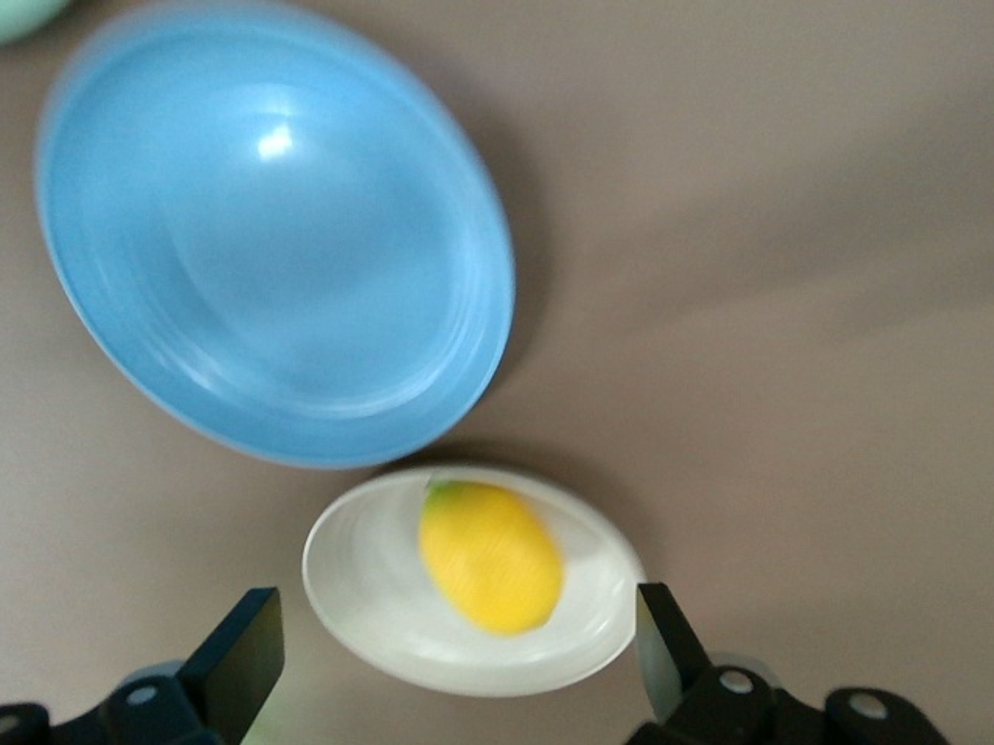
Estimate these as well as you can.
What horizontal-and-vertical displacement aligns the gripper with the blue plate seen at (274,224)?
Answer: left 8.4 centimeters and up 11.2 centimeters
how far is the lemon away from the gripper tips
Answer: 13.6 centimeters
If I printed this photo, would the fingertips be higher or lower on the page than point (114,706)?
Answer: higher
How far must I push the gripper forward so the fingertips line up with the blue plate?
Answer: 10.4 centimeters
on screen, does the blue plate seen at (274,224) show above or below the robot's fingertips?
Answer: above
